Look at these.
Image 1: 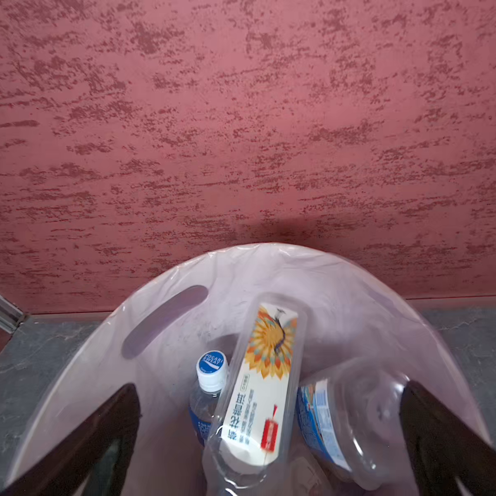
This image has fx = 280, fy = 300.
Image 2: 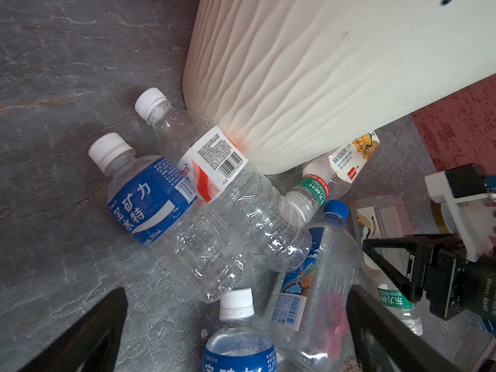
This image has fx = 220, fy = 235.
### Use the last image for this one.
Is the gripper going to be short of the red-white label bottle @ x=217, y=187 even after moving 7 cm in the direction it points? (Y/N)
Y

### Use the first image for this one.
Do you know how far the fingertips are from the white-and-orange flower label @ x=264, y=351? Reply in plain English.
Straight-line range from the fingertips to the white-and-orange flower label @ x=264, y=351: 15.9 cm.

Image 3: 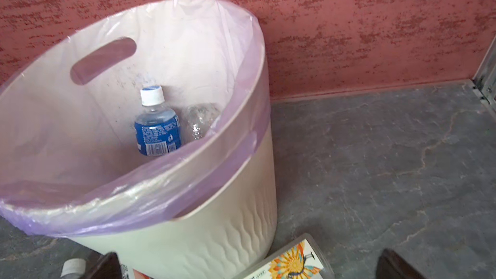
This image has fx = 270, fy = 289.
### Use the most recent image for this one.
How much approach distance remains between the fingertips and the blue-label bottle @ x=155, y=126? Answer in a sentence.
The approach depth from the fingertips to the blue-label bottle @ x=155, y=126 is about 26.9 cm.

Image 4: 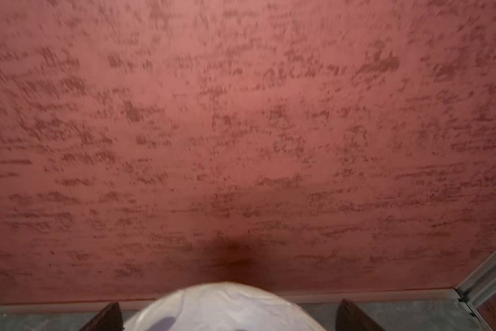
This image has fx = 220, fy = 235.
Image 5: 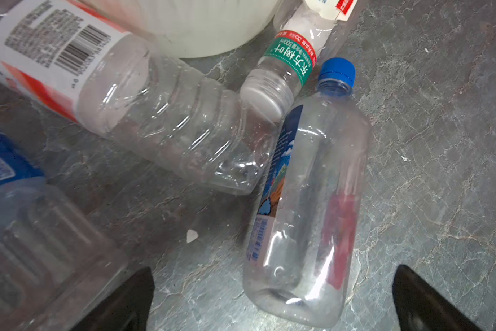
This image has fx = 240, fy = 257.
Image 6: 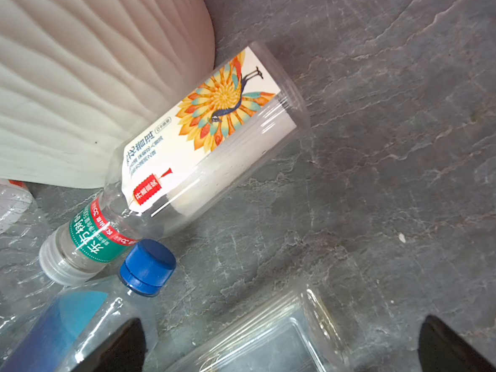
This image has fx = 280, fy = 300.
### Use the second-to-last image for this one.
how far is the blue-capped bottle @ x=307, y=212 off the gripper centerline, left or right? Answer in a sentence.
Lining my fingers up with the blue-capped bottle @ x=307, y=212 takes a sideways move of 2.3 cm to the right.

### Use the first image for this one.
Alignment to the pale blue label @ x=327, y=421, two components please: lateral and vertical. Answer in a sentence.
Lining the jaws up with the pale blue label @ x=327, y=421 requires a translation of 4.9 cm to the right and 12.4 cm down.

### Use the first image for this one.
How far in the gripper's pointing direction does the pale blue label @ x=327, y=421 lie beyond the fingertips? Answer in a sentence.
The fingertips would draw level with the pale blue label @ x=327, y=421 after a forward move of 6.9 cm.

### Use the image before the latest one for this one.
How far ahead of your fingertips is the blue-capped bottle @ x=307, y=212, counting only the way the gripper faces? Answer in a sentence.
Along where the gripper points, the separation between its tips and the blue-capped bottle @ x=307, y=212 is 5.8 cm.

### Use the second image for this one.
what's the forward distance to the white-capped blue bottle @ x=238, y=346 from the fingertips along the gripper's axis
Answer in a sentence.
Along the tool axis, the white-capped blue bottle @ x=238, y=346 sits beyond the tool tip by 4.0 cm.

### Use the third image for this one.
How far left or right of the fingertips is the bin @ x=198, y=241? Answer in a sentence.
The arm's lateral step to align the jaws with the bin @ x=198, y=241 is 3.9 cm to the left.

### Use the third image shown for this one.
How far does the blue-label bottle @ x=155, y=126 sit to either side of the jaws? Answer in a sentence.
The left/right displacement of the blue-label bottle @ x=155, y=126 relative to the tool tip is 12.2 cm to the left.

